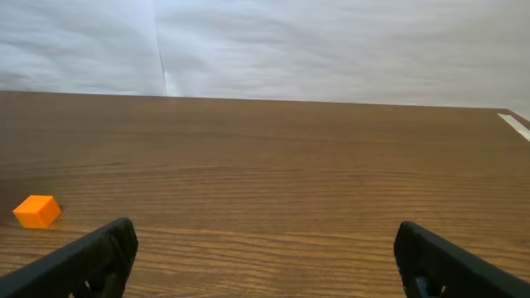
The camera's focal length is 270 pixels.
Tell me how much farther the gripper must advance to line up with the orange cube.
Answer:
5.9 inches
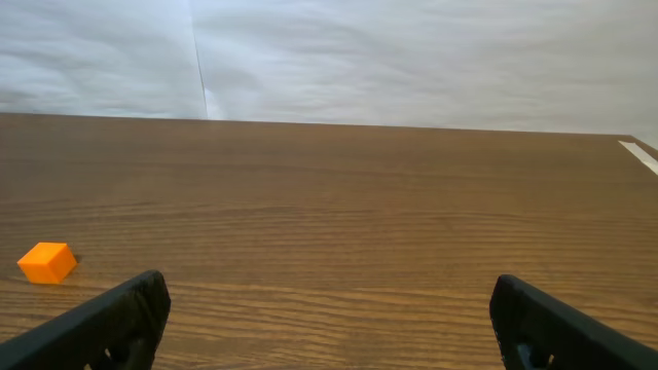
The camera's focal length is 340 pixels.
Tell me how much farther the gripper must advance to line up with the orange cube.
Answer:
5.9 inches
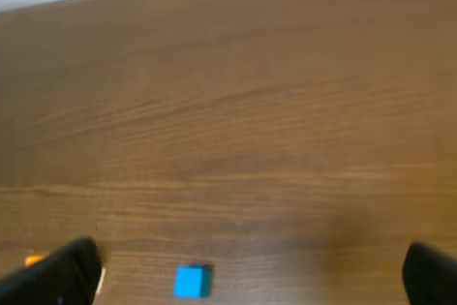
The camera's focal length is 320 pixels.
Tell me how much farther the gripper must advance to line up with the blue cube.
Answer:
5.4 inches
